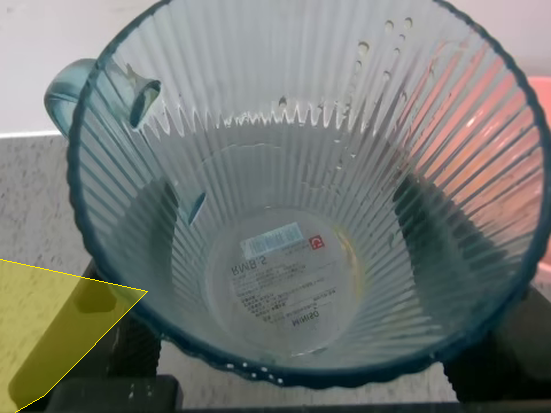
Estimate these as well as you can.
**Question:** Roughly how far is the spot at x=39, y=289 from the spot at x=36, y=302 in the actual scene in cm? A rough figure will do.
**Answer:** 1

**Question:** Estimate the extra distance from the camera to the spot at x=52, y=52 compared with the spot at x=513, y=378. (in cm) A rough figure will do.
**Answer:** 22

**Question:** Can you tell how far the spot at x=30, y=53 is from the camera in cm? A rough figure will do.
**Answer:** 29

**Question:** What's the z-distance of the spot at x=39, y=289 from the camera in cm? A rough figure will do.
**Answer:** 29

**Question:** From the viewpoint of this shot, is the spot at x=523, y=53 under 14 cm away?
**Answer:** Nope.

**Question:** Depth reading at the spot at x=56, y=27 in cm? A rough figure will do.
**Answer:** 27

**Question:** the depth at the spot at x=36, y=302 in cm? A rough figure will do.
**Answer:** 29

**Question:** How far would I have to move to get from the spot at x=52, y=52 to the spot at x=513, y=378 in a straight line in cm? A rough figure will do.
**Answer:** 35

